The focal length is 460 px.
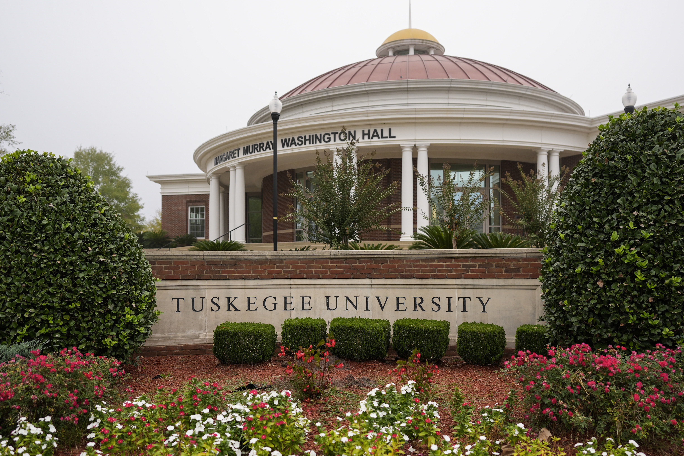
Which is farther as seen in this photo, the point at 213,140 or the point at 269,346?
the point at 213,140

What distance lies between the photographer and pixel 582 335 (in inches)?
205

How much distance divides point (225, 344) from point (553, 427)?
416cm

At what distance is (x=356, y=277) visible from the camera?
744 centimetres

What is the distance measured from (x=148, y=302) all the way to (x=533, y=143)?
17465 mm

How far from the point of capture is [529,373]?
14.1 ft

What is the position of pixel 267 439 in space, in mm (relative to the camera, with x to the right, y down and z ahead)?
(-563, 1597, 3492)

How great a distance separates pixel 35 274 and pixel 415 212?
1510 centimetres

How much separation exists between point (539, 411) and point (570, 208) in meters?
2.46

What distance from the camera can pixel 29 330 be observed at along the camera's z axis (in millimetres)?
5392

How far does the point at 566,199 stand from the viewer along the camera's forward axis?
5.65 m

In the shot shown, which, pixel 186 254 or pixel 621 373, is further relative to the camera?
pixel 186 254

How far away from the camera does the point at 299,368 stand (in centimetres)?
488

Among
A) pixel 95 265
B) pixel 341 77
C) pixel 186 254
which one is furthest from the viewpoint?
pixel 341 77

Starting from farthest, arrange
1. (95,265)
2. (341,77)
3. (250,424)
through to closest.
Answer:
1. (341,77)
2. (95,265)
3. (250,424)

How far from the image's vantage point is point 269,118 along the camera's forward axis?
26.6 meters

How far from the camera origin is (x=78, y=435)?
400cm

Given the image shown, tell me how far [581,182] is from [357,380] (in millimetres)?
3540

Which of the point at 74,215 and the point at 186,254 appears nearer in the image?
the point at 74,215

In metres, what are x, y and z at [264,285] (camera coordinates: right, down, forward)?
(-1.25, 0.92, 7.44)

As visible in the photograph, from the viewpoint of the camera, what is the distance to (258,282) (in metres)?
7.44

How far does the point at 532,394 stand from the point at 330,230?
7.54 meters

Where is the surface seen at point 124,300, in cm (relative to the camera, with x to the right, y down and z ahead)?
(-268, 89, 571)
